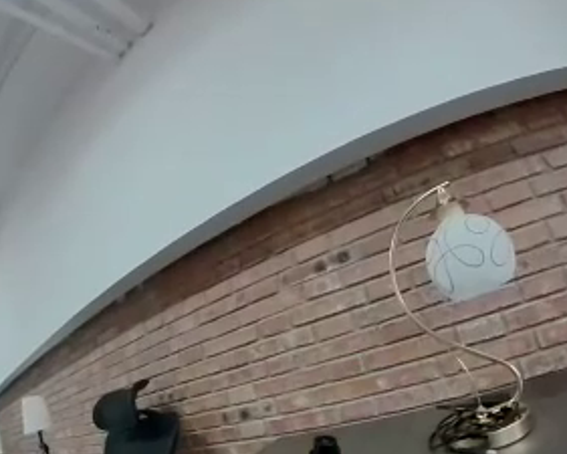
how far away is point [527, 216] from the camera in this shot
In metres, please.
0.616 m or so.
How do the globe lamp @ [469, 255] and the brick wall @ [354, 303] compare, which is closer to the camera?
The globe lamp is the nearer one.
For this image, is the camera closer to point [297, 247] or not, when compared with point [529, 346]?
no
